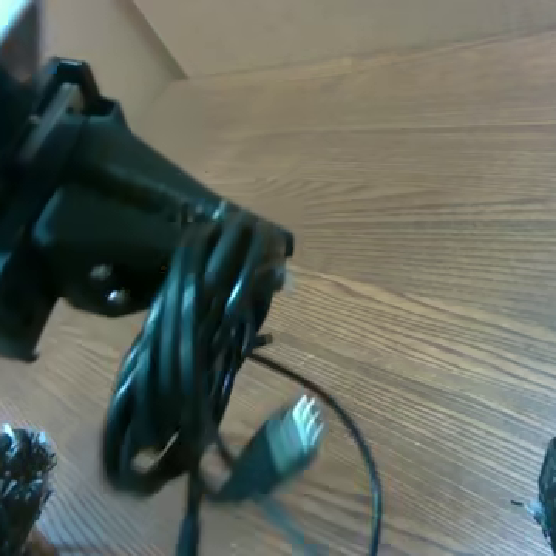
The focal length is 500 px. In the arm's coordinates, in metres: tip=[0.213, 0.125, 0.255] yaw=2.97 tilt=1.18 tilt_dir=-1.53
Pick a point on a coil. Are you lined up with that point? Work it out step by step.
Coil: at (183, 363)
Going straight down, the gripper lands: below the image
Error right in the image ~ -0.032 m
Error up in the image ~ 0.028 m
Image right, in the arm's axes = (cos(yaw), sin(yaw)) = (cos(2.97), sin(2.97)) = (-0.985, 0.171)
Image up, in the arm's axes = (-sin(yaw), cos(yaw)) = (-0.171, -0.985)
Move = error right * image right + error up * image up = -0.032 * (-0.985, 0.171) + 0.028 * (-0.171, -0.985) = (0.027, -0.033) m
Target = tip + move = (0.213, 0.125) + (0.027, -0.033) = (0.240, 0.092) m
Distance to move = sqrt(0.027**2 + (-0.033)**2) = 0.043 m
Lined up (within 0.02 m)? 0.043 >= 0.02, so no
